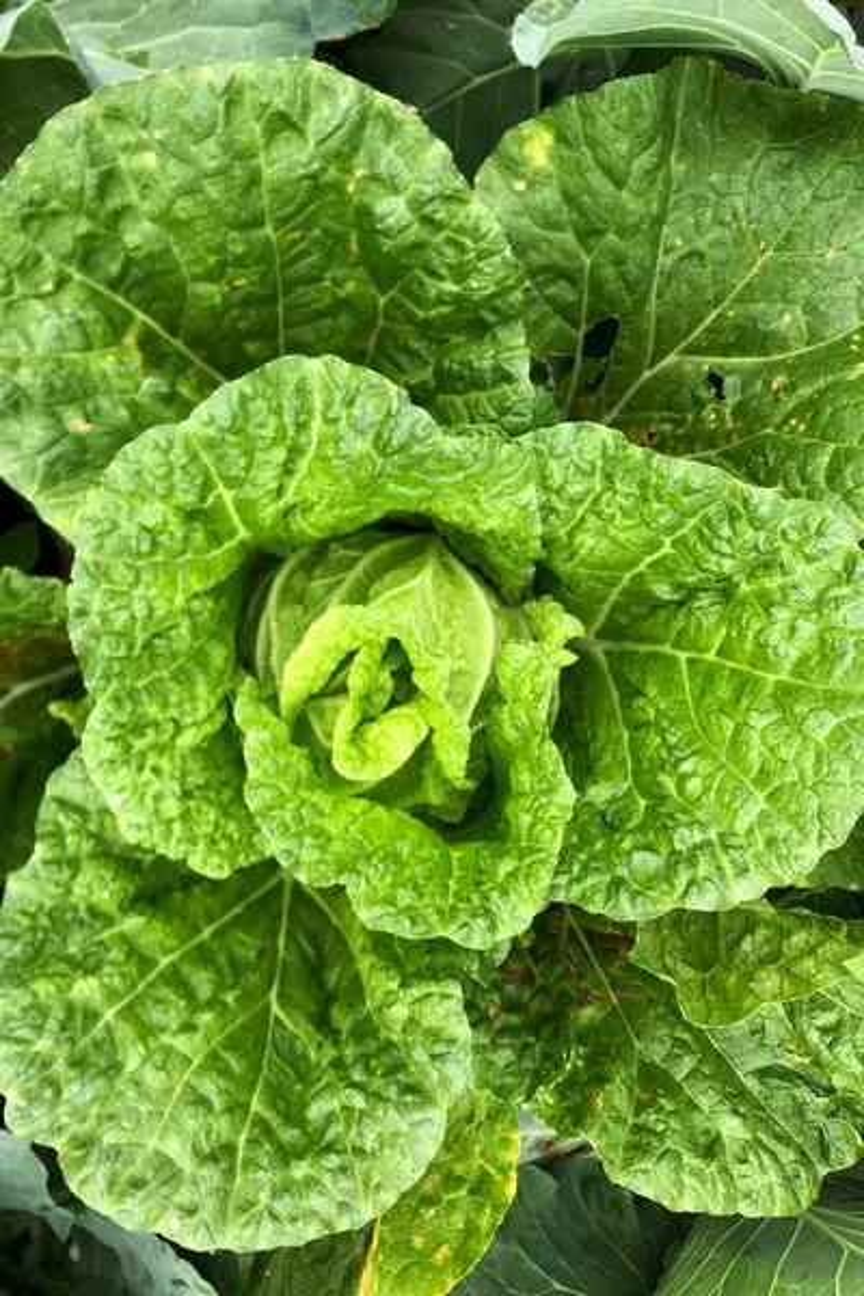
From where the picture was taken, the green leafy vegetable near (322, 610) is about 37 in away.
